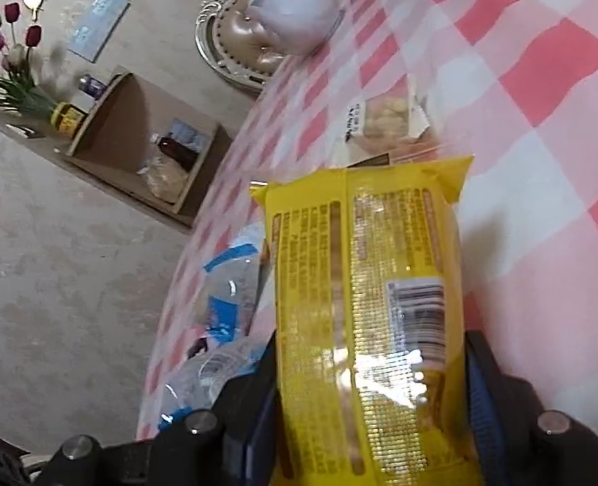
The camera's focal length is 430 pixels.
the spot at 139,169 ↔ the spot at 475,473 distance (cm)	141.2
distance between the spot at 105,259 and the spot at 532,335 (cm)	121.7
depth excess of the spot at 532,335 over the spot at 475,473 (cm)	3.9
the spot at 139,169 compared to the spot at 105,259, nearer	spot at 105,259
